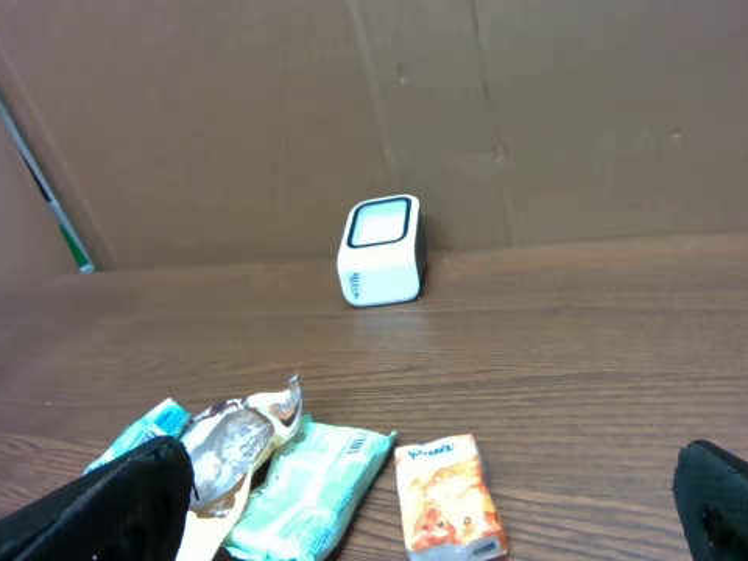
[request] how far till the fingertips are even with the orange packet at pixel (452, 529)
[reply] 112mm
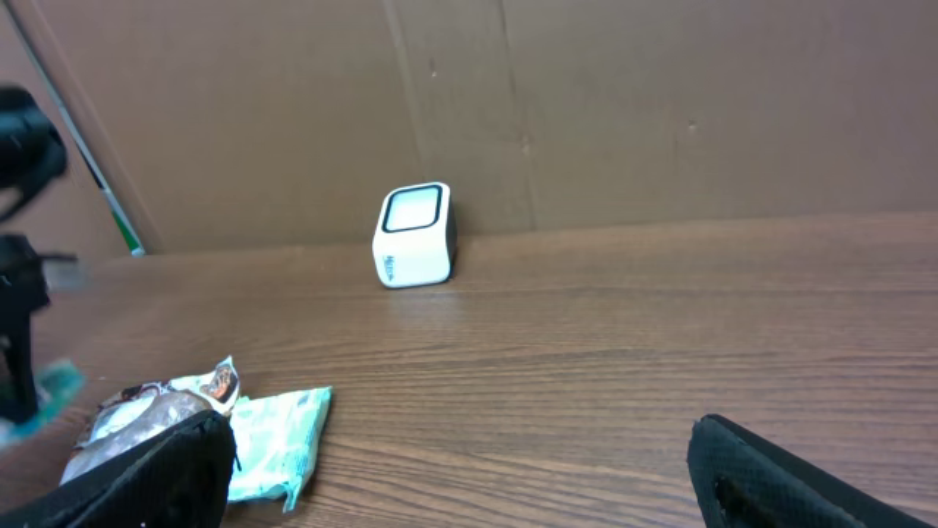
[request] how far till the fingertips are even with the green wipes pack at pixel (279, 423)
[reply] 185mm
